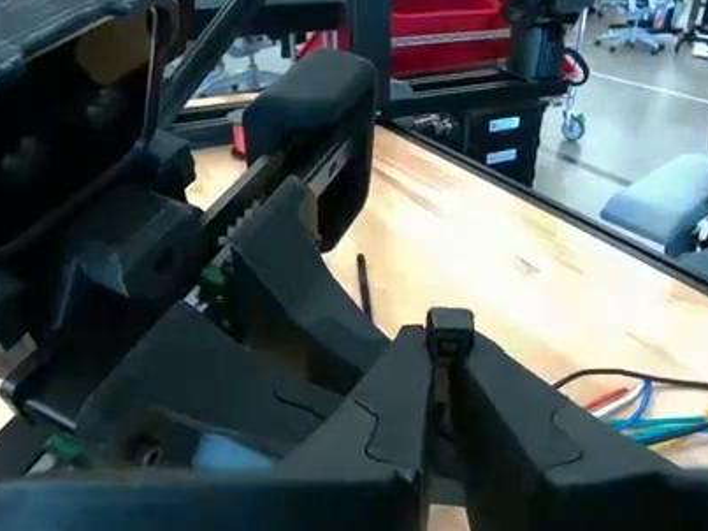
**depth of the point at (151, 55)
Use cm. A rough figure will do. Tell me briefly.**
The point at (151, 55) sits 11 centimetres from the camera.

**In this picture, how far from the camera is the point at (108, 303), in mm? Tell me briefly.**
The camera sees the point at (108, 303) at a depth of 136 millimetres.

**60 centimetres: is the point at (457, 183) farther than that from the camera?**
No

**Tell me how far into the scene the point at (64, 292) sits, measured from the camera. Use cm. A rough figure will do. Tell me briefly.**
In this image, the depth of the point at (64, 292) is roughly 13 centimetres.

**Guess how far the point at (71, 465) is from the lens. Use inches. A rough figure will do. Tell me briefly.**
The point at (71, 465) appears at a camera distance of 5 inches.

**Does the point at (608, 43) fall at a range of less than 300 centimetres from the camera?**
No

